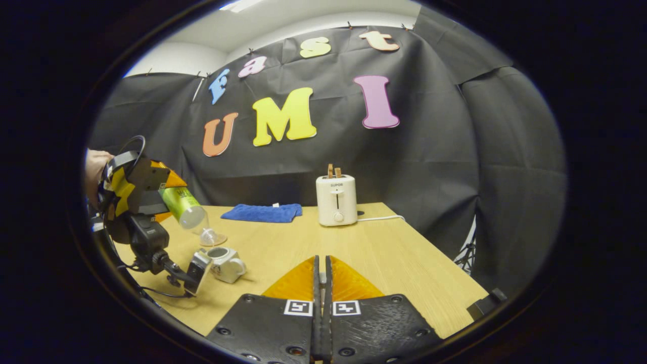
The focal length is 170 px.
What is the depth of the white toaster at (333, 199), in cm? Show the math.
Real span: about 12.2 cm
Opposite edges: (317, 201), (355, 198)
Span in pixels = sqrt((355 - 317)^2 + (201 - 198)^2) = 38 px
Distance from the camera = focal length * real span / span in pixels = 170 * 12.2 / 38 = 54.6 cm
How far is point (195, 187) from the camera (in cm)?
106.1
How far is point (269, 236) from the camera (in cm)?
46.8
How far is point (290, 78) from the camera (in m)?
0.712
